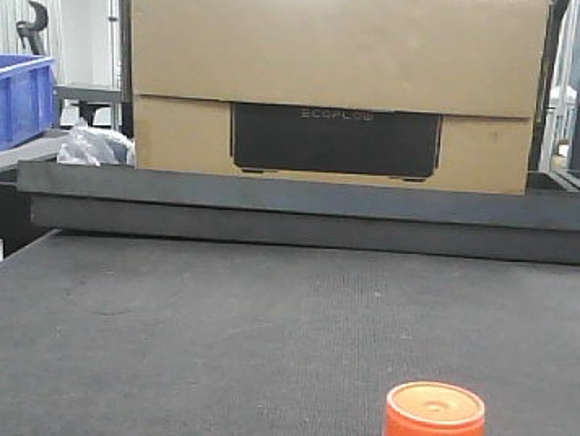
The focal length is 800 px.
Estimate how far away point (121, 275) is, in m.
0.808
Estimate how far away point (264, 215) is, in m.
0.933
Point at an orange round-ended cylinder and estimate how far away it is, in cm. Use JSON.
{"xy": [434, 420], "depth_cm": 35.6}
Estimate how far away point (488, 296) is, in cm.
80.5
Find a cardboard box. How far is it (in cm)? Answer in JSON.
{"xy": [372, 87], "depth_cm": 90.6}
